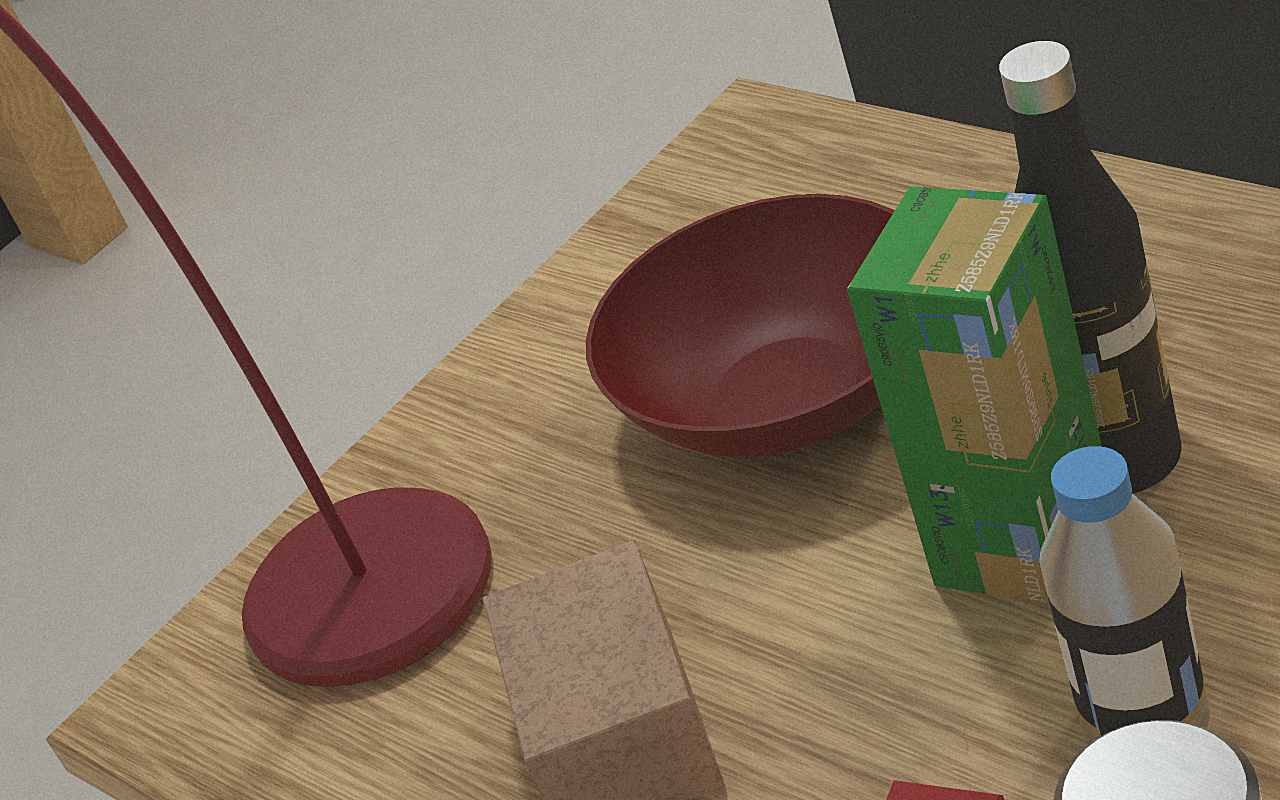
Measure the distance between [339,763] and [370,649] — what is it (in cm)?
6.0

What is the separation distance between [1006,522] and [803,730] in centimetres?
13.2

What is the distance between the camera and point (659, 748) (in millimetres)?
1044

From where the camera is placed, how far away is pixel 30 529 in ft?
8.25

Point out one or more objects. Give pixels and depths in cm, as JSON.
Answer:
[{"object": "box", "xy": [975, 378], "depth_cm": 101.3}]

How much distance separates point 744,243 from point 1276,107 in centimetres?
33.7

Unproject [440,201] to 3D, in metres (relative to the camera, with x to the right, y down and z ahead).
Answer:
(-0.232, -0.231, 2.769)

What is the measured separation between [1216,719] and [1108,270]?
201 millimetres

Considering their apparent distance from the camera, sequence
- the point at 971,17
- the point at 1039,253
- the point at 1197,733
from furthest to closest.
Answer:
the point at 971,17, the point at 1039,253, the point at 1197,733

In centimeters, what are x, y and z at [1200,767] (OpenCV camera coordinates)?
(20.3, 13.3, 86.3)

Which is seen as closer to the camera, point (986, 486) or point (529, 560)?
point (986, 486)

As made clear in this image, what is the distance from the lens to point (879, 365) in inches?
40.77

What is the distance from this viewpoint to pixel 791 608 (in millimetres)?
1141

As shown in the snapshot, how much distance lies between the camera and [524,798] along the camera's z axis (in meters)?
1.10

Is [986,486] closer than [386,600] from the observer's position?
Yes

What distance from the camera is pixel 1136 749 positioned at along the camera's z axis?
877 millimetres

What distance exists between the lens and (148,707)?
48.03 inches

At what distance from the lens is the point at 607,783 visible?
105.0cm
